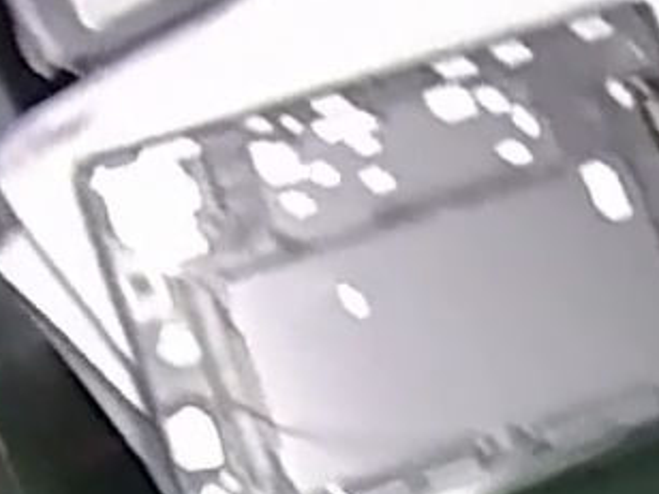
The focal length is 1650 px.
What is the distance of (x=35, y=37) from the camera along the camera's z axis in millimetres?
789

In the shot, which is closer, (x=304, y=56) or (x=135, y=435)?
(x=135, y=435)

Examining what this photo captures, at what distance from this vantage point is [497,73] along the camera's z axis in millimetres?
684

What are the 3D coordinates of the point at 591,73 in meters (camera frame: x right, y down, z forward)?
(0.107, -0.071, 0.693)

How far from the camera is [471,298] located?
0.66 meters

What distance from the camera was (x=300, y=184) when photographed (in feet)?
2.17

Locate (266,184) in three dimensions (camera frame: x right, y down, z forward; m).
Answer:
(-0.025, -0.025, 0.657)

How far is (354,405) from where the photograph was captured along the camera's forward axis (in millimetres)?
641

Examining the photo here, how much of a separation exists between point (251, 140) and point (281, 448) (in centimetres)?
12.4

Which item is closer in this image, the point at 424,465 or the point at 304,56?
the point at 424,465

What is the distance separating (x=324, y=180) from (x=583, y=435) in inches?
5.61

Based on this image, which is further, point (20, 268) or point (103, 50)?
point (103, 50)

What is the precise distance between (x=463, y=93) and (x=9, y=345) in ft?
0.83

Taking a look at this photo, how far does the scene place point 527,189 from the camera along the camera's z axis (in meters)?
0.68

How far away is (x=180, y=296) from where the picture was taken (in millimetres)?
636

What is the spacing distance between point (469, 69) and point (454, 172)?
0.141 feet

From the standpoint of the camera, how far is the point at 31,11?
0.78m

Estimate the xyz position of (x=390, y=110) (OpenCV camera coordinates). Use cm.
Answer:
(2.4, -5.5, 67.3)

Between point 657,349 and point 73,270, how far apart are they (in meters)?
0.23

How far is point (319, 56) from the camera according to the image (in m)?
0.73

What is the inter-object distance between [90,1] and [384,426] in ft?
0.79
